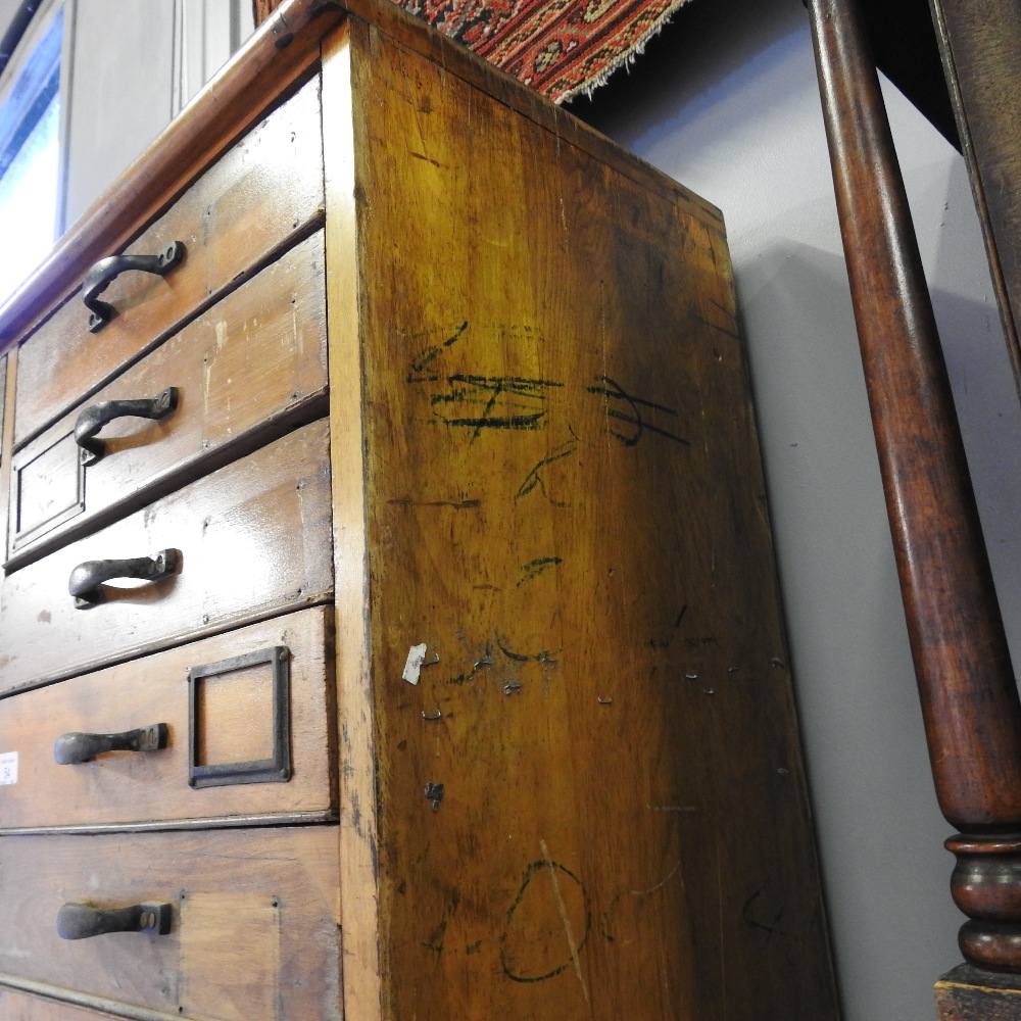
Q1. From where this photo was taken, how far away is the black metal drawer handle at [108, 743]?
A1. Roughly 1.33 m

